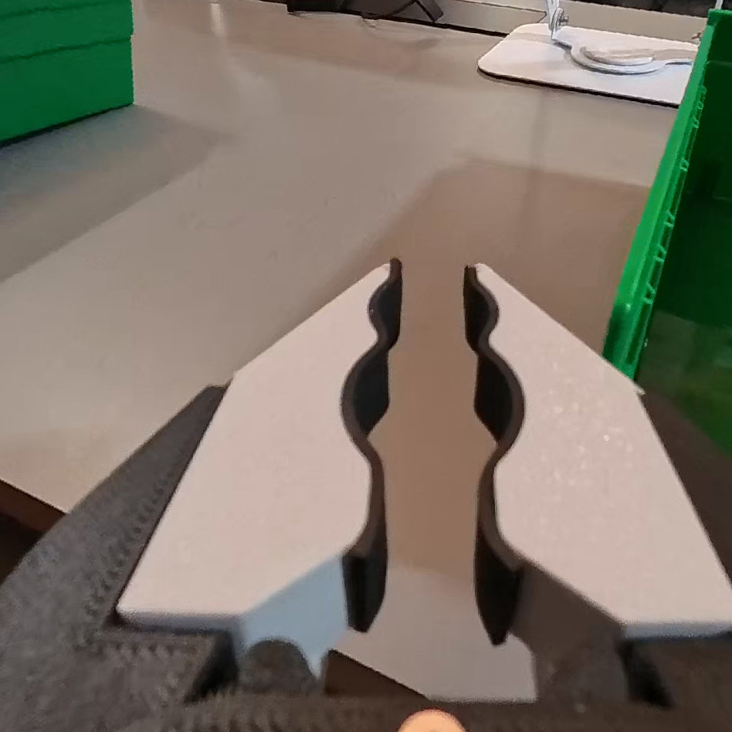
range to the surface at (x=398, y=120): 0.456 meters.
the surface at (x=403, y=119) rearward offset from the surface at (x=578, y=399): 0.366 meters.
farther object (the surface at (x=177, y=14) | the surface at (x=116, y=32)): The surface at (x=177, y=14).
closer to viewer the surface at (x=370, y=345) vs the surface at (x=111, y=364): The surface at (x=370, y=345).
